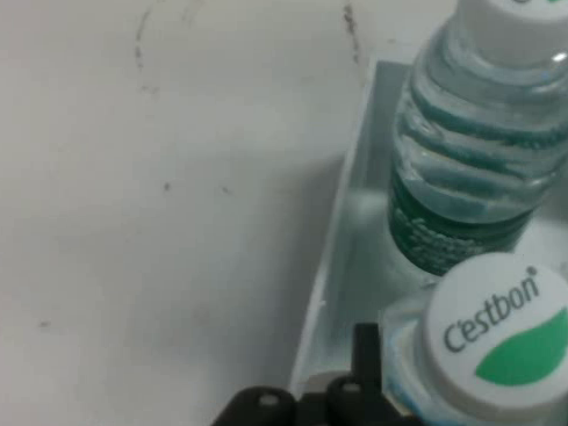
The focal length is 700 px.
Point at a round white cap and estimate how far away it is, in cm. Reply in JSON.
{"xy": [504, 325], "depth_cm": 14.4}
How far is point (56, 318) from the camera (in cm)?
33.9
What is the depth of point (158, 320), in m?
0.34
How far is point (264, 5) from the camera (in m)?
0.41
